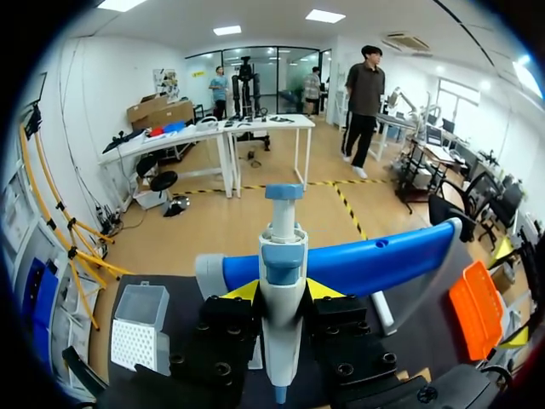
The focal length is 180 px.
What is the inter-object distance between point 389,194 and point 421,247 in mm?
2177

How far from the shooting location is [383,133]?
7.727 feet

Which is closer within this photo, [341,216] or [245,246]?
[245,246]

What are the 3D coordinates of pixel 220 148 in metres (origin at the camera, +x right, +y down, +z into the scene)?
(-0.541, -0.579, 1.485)

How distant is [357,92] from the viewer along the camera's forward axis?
1.625 meters

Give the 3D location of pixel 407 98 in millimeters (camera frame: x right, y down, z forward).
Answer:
(1698, -1550, 1617)

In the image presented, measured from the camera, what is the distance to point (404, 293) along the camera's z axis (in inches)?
13.53

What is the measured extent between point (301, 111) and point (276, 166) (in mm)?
3791

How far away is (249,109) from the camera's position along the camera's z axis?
248.2cm

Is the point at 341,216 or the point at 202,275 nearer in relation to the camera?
the point at 202,275

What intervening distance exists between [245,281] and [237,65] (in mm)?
5778

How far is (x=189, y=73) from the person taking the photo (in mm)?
3590

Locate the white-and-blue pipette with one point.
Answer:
(282, 247)

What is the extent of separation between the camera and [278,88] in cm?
446.4

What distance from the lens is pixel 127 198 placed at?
6.068ft

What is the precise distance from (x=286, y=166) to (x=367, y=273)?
2342 millimetres

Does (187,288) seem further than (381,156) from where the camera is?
No

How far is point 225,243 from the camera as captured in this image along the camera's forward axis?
1430 millimetres
